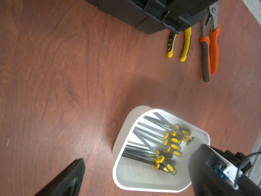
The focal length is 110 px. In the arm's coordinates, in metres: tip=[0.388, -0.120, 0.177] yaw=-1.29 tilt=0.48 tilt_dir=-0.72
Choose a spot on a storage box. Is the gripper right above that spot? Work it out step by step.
Storage box: at (117, 160)
Where the gripper would land: (106, 106)
Offset right in the picture ~ 0.006 m
Offset up in the picture ~ -0.076 m
Picture right, in the arm's axes = (cos(yaw), sin(yaw)) = (cos(-1.29), sin(-1.29)) = (0.277, -0.961)
Picture up, in the arm's axes = (-sin(yaw), cos(yaw)) = (0.961, 0.277)
Move = offset right * picture right + offset up * picture up = 0.006 * (0.277, -0.961) + (-0.076) * (0.961, 0.277) = (-0.071, -0.027) m
New position = tip + move = (0.388, -0.120) + (-0.071, -0.027) = (0.317, -0.147) m
Length of the move = sqrt((-0.071)**2 + (-0.027)**2) = 0.076 m
Lined up (within 0.02 m)? 0.076 >= 0.02, so no
